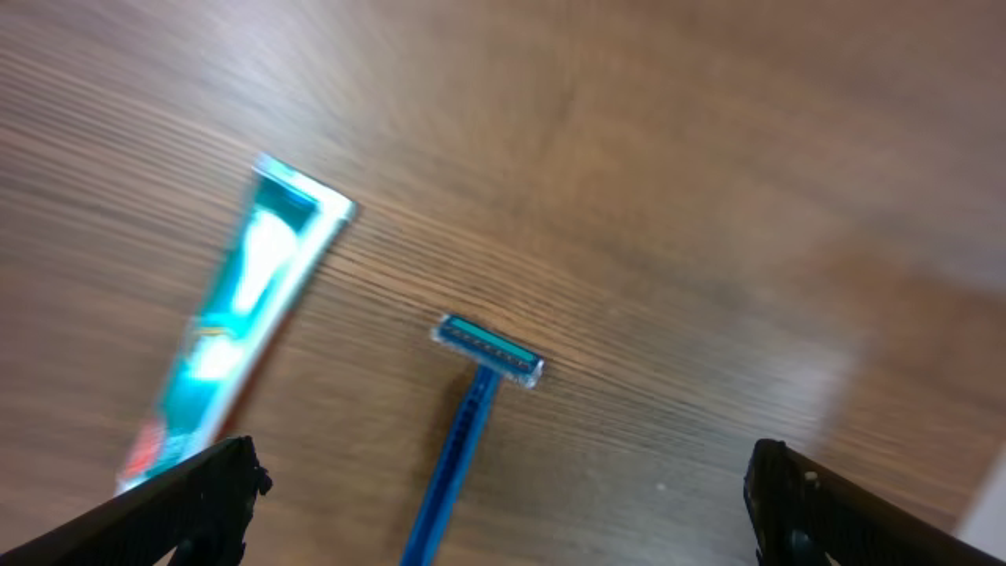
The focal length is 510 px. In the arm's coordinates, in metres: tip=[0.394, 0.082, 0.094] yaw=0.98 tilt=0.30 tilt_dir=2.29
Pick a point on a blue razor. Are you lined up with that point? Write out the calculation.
Blue razor: pixel (508, 360)
Spot straight below the gripper: (479, 326)
Error right in the picture ≈ 0.011 m
Error up in the picture ≈ -0.013 m
Picture right, in the arm's axes = (cos(yaw), sin(yaw)) = (cos(0.98), sin(0.98)) = (0.557, 0.830)
Picture up, in the arm's axes = (-sin(yaw), cos(yaw)) = (-0.830, 0.557)
Move = error right × picture right + error up × picture up = 0.011 × (0.557, 0.830) + (-0.013) × (-0.830, 0.557) = (0.017, 0.002) m
New position = tip + move = (0.394, 0.082) + (0.017, 0.002) = (0.411, 0.084) m
Distance to move = √(0.017² + 0.002²) = 0.017 m
Lined up (within 0.02 m)? 0.017 < 0.02, so yes
